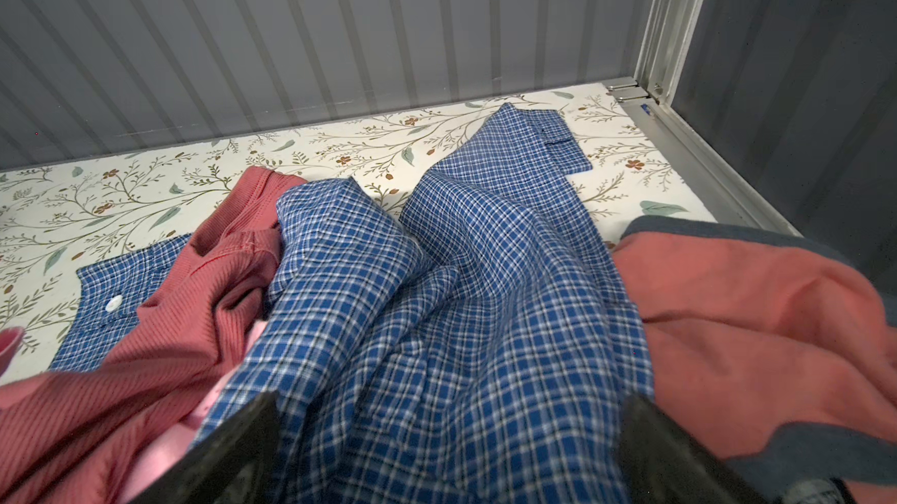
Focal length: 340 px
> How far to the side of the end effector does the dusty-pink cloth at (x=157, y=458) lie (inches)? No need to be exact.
left 4 inches
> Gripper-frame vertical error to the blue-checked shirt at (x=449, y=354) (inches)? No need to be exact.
down 1 inch
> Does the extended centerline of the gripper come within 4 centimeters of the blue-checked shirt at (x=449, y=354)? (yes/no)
yes
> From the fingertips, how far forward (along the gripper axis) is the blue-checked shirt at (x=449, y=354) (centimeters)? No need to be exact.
approx. 4 centimeters
